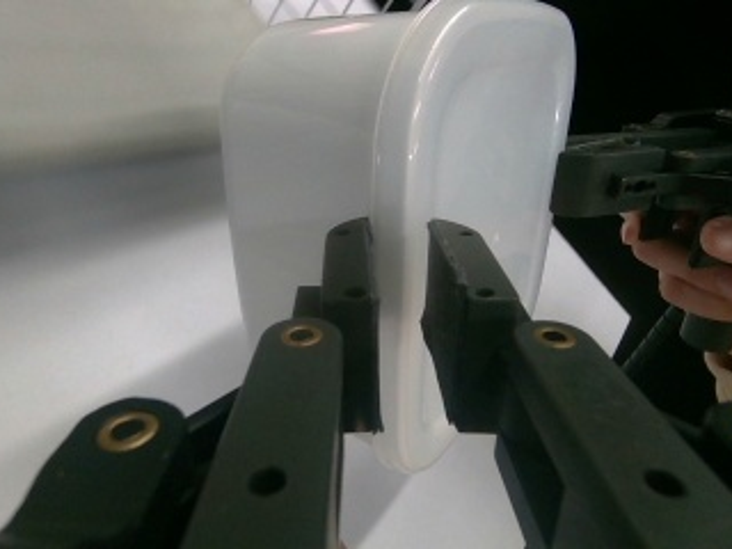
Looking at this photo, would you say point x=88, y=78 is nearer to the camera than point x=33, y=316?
no

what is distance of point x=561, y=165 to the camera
Maybe 18.1 cm.

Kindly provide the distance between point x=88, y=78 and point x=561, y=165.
Somewhere around 23.0 cm.

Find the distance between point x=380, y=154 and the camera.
11.9 cm.

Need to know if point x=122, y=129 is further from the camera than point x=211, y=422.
yes

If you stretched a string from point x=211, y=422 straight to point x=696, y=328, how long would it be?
Best guess: 24.7 cm.

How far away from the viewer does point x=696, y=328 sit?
Maybe 23.8 cm.

